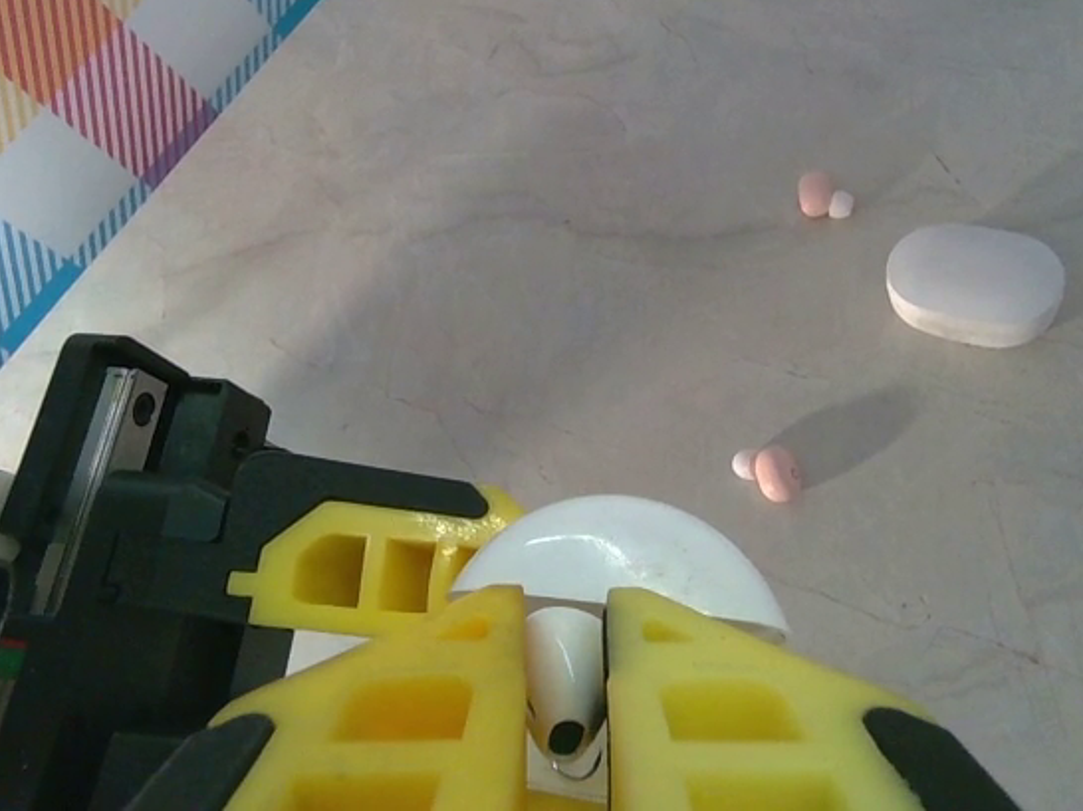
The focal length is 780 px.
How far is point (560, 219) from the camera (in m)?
0.415
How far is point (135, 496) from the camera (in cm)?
11.6
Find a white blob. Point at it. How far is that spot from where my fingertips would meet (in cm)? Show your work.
Where the fingertips would meet: pixel (566, 631), depth ≈ 9.3 cm
White blob: pixel (980, 286), depth ≈ 28.1 cm
Forward = object depth − fingertip depth = 28.1 − 9.3 = 18.8 cm
Right of the fingertips ≈ 15.3 cm
Down from the fingertips ≈ -5.4 cm
Total distance = √(forward² + right² + down²) = √(18.8² + 15.3² + (-5.4)²) = 24.8 cm
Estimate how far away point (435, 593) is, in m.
0.120
